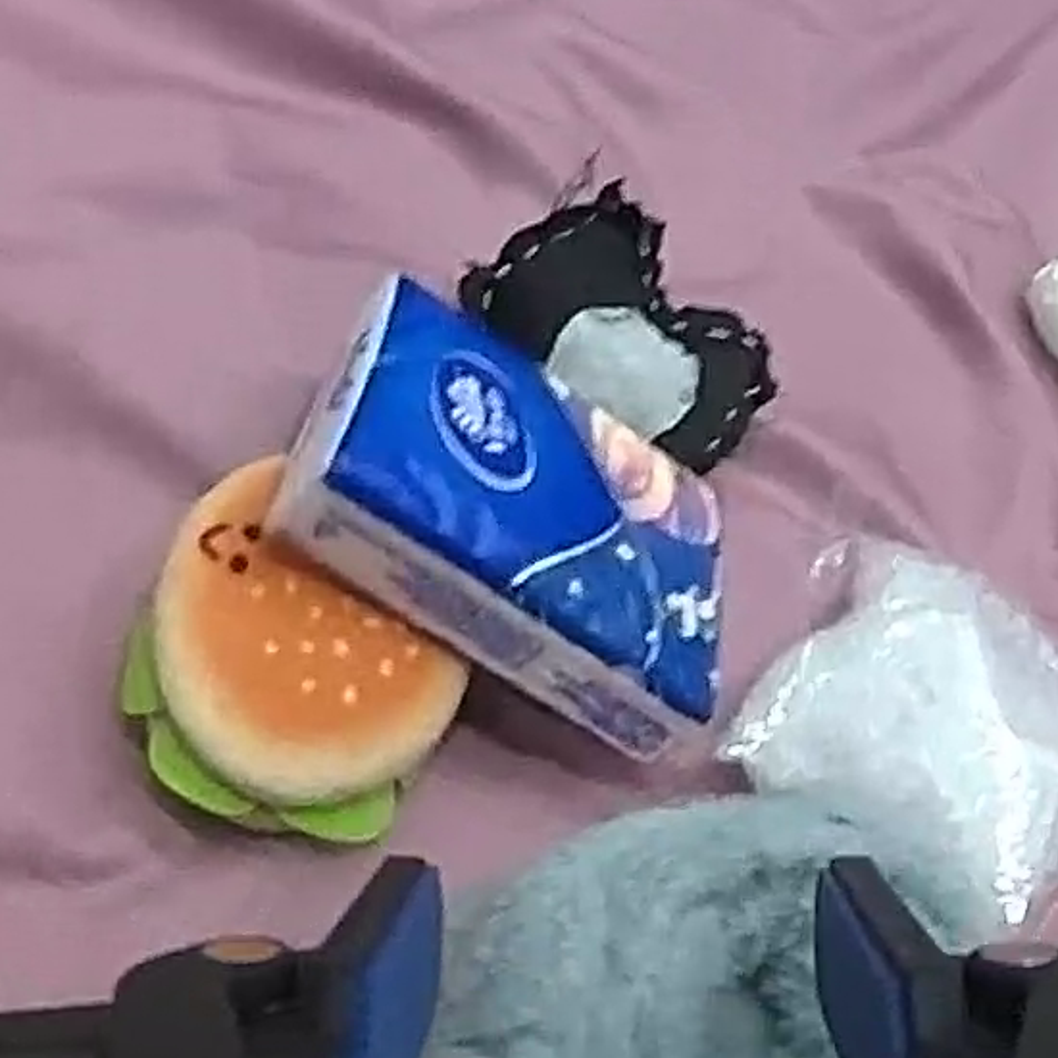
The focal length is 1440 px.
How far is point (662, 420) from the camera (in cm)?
25.0
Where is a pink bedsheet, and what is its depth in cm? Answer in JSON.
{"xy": [75, 77], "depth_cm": 26.2}
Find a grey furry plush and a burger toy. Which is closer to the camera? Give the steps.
Grey furry plush: pixel (653, 1001), depth ≈ 15.3 cm
Burger toy: pixel (287, 683), depth ≈ 19.7 cm
Compare the depths: 15.3 < 19.7
Closer: grey furry plush
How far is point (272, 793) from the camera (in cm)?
19.3
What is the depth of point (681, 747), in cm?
23.9
